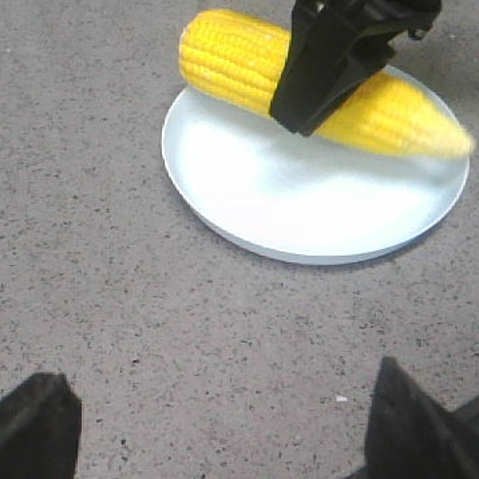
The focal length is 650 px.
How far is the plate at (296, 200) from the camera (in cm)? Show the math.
Actual span ~ 15.5 cm
Edges: (164, 155), (433, 224)
Span in the image = sqrt((433 - 164)**2 + (224 - 155)**2) = 278 px
Distance from the camera = focal length * actual span / span in the image = 650 * 15.5 / 278 = 36.2 cm
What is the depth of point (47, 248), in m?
0.362
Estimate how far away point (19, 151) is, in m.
0.408
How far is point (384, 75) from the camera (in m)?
0.368
